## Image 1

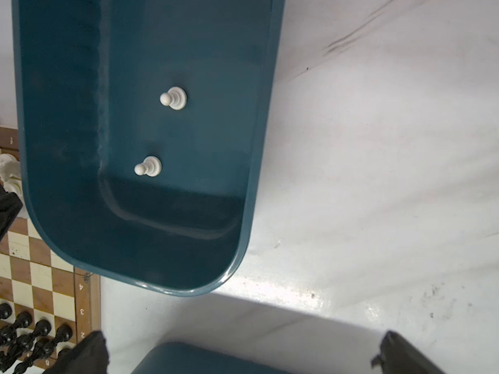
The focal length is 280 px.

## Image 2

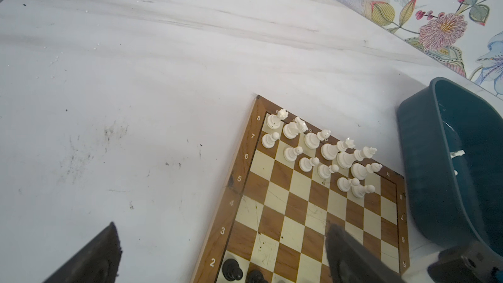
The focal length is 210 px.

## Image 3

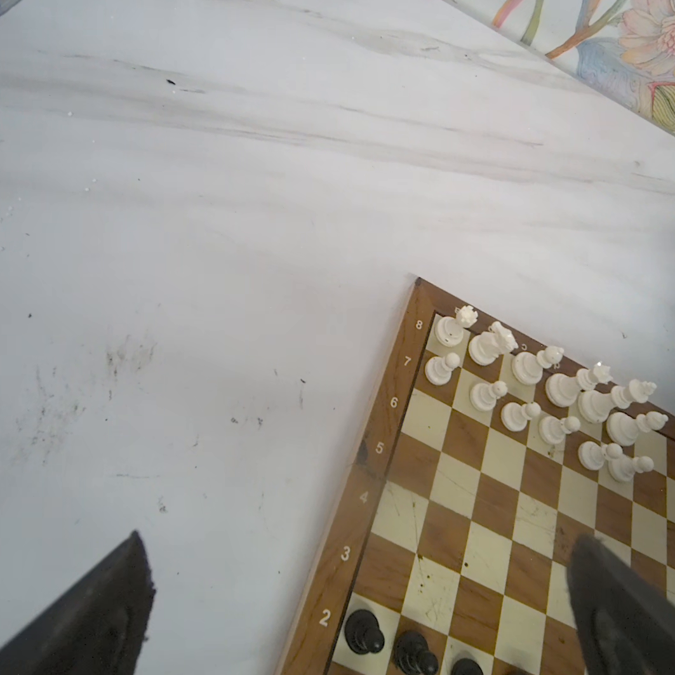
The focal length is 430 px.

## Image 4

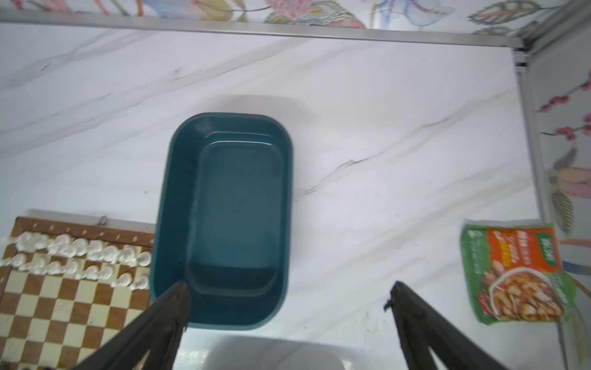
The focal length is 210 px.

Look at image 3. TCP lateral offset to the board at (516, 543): 0.085 meters to the right.
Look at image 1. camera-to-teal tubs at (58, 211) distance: 0.205 meters.
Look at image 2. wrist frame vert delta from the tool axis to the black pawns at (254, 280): 0.115 meters down.
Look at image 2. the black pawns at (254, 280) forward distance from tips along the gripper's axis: 0.044 meters.
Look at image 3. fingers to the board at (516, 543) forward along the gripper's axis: 0.093 meters.
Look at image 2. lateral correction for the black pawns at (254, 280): Right.
